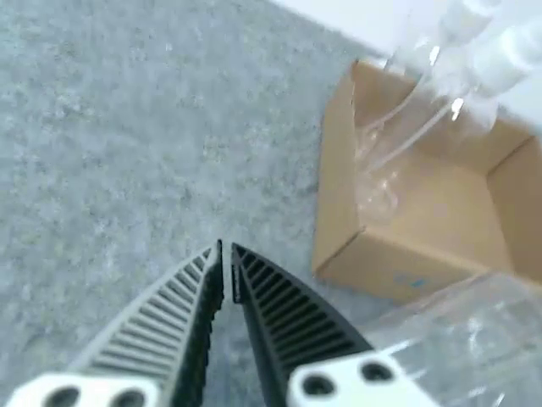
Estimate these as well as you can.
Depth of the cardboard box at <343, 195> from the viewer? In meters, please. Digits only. 0.228
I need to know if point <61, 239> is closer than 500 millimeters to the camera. Yes
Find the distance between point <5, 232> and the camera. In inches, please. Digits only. 7.5
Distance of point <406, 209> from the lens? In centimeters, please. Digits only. 30.0
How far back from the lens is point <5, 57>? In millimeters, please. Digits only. 264
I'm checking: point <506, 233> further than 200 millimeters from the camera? Yes
